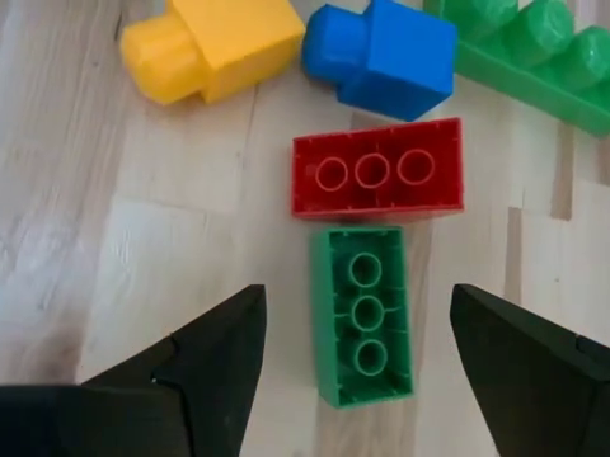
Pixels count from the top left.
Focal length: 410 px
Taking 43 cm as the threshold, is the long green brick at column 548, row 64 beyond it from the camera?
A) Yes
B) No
B)

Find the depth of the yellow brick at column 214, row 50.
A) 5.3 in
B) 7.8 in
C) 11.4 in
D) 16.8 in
A)

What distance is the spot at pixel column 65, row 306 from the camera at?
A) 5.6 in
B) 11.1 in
A)

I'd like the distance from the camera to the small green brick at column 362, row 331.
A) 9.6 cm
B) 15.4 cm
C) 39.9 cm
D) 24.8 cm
B)

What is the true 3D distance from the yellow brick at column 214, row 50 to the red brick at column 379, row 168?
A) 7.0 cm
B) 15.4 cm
A)

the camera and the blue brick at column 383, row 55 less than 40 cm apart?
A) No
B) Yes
B)

